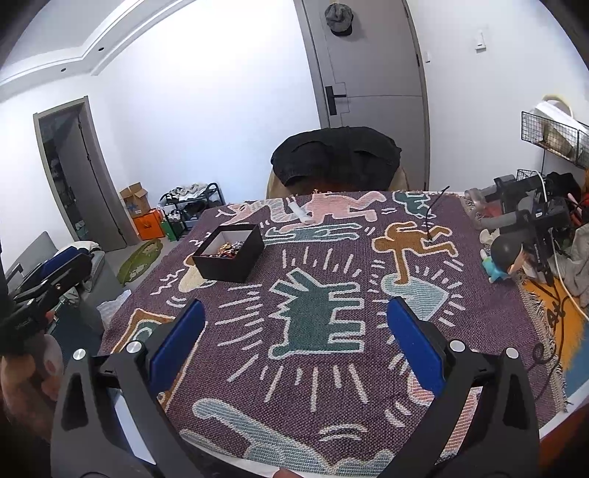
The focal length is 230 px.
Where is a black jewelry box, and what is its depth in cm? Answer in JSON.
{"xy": [236, 269], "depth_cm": 39.7}
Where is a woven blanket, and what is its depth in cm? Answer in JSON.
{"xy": [297, 375], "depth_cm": 24.5}
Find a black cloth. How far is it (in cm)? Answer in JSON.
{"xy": [360, 158], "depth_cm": 74.1}
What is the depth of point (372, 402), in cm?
19.4
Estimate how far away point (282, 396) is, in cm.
22.2
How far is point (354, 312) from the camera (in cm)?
31.4
